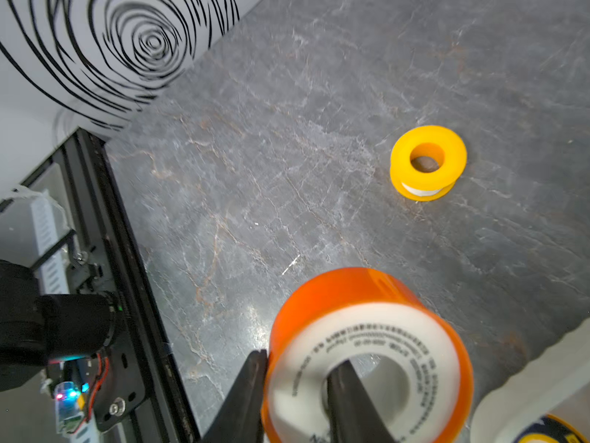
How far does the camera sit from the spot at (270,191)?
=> About 11.0 inches.
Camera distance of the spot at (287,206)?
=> About 10.6 inches.
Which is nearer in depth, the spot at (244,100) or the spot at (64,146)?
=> The spot at (244,100).
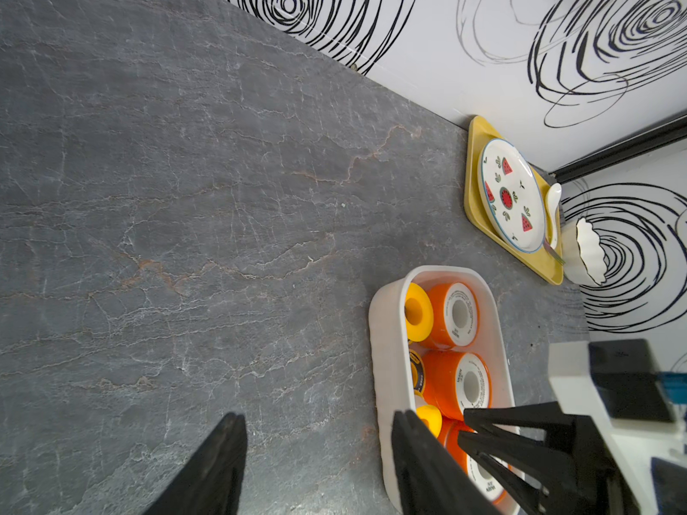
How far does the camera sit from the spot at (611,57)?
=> About 19.4 inches.
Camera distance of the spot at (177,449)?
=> About 8.0 inches.
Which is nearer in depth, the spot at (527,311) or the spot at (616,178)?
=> The spot at (527,311).
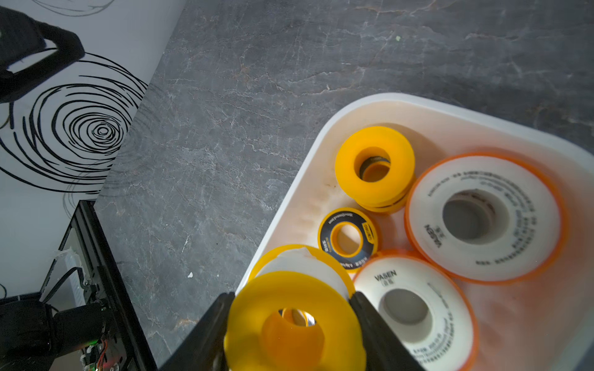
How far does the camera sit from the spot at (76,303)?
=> About 15.9 inches.
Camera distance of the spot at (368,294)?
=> About 5.6 inches.
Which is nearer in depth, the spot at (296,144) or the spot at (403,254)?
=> The spot at (403,254).
